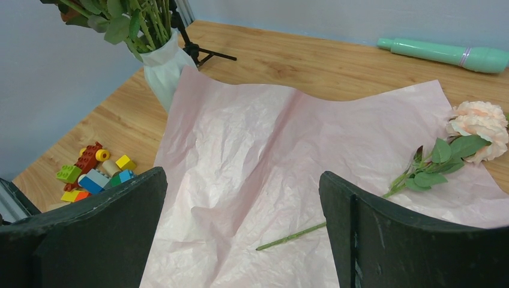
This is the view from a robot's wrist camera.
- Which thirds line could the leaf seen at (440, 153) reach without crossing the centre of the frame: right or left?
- right
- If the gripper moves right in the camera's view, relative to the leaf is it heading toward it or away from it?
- toward it
